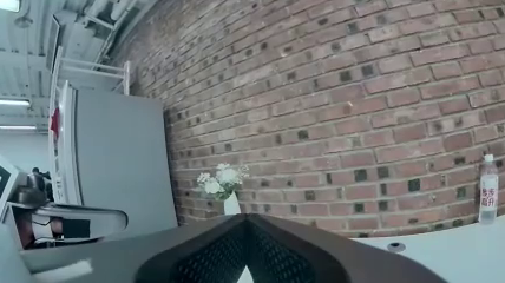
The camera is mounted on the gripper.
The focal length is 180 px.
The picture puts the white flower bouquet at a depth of 28 inches.
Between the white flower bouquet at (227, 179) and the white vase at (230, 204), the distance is 5 inches.
